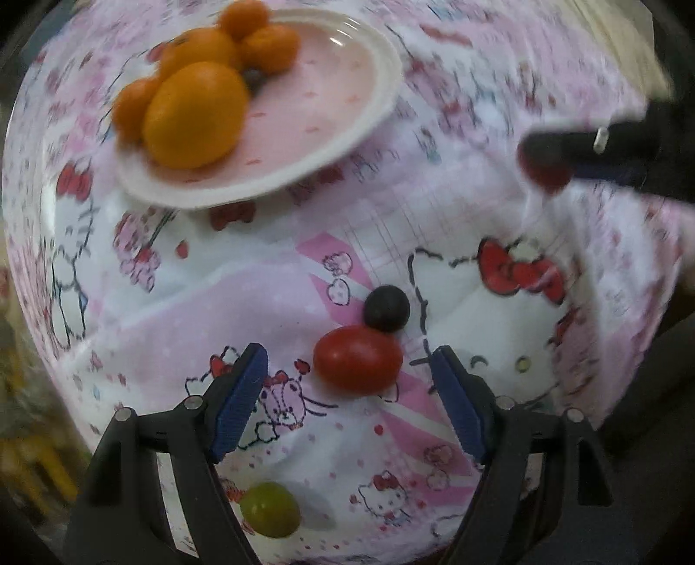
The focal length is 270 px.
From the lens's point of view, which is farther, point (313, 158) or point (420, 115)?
point (420, 115)

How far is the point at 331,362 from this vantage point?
0.353 ft

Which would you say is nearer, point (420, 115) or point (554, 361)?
point (554, 361)

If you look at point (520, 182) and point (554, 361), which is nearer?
point (554, 361)

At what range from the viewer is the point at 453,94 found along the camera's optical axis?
0.474 ft

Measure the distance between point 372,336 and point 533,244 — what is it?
109 mm

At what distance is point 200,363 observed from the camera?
0.117m

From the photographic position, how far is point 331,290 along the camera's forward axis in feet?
0.430

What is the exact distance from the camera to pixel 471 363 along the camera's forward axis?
11.5 centimetres

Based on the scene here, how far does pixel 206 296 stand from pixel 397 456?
0.125 m

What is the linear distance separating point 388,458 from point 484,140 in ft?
0.642

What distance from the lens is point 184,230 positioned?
12.6 centimetres

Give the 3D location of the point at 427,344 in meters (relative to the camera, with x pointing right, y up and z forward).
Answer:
(0.039, -0.032, 0.126)

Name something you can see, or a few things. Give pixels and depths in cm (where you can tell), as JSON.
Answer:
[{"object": "green grape", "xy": [270, 510]}, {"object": "red cherry tomato", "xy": [357, 361], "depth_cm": 10.7}, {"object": "dark blueberry", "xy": [387, 309], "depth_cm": 12.1}, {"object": "pink plate", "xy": [348, 96], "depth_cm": 14.2}]

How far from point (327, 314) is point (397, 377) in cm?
4.4

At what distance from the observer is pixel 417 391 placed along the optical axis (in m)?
0.119

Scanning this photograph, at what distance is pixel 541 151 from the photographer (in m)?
0.084

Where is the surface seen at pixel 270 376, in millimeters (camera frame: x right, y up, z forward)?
(-39, -48, 122)
